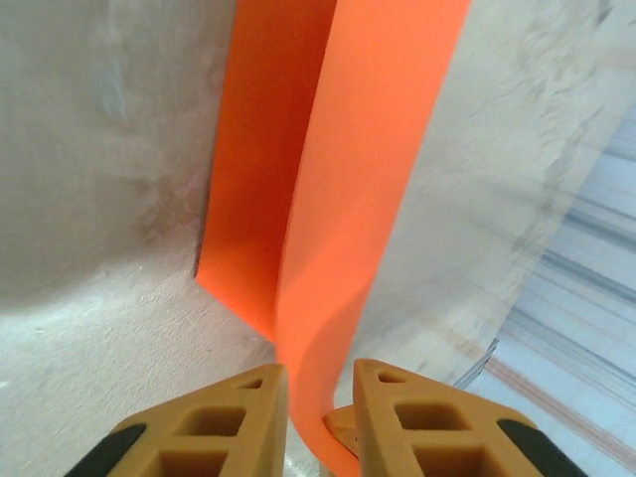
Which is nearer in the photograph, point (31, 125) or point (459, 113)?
point (31, 125)

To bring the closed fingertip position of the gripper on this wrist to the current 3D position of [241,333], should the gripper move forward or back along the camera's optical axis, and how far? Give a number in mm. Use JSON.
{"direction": "forward", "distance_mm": 48}

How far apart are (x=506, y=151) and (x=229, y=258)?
0.213 m

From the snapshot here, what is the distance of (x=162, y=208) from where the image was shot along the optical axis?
0.095m

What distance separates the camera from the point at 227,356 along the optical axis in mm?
143

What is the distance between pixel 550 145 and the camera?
1.039 feet

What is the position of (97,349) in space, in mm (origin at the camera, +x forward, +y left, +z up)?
(101, 57, -30)

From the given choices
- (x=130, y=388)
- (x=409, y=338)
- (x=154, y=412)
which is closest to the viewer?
(x=154, y=412)

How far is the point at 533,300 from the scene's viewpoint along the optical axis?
63.8 centimetres

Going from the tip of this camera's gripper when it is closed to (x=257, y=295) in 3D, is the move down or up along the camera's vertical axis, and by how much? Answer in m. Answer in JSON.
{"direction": "up", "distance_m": 0.018}

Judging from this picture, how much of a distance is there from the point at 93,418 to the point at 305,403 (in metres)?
0.064

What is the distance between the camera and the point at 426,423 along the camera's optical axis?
0.073 m

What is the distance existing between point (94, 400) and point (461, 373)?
0.553 meters

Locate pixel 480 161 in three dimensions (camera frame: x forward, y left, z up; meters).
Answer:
(0.225, -0.097, 0.043)

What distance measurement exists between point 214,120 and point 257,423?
0.067 meters

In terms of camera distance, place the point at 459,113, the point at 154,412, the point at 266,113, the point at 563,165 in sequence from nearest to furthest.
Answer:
1. the point at 154,412
2. the point at 266,113
3. the point at 459,113
4. the point at 563,165

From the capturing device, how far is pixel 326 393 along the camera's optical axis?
14.8 cm

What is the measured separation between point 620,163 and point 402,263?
506 millimetres

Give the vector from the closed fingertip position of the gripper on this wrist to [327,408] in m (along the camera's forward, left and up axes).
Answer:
(0.060, -0.005, -0.035)

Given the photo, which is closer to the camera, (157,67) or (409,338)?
(157,67)

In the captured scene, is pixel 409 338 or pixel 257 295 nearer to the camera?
pixel 257 295

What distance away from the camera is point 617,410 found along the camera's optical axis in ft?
1.911

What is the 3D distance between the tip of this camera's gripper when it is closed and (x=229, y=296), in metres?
0.035

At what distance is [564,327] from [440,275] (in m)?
0.473

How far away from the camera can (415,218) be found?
20.0cm

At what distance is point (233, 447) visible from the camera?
0.190 ft

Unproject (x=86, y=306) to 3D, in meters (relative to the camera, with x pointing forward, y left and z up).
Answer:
(0.093, 0.055, -0.017)
